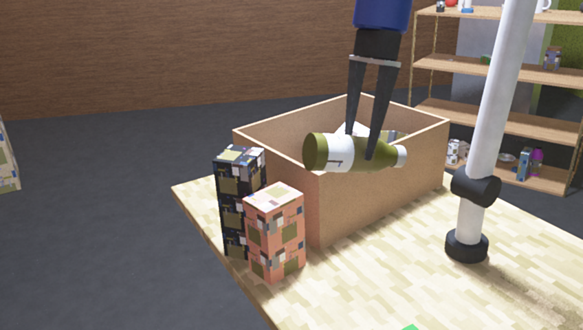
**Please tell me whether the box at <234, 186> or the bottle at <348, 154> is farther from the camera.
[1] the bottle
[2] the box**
[2]

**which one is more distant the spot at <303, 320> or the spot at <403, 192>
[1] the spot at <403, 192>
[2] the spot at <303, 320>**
[1]

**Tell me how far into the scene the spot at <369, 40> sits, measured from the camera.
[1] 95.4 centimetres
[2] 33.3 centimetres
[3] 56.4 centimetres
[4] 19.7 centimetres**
[3]

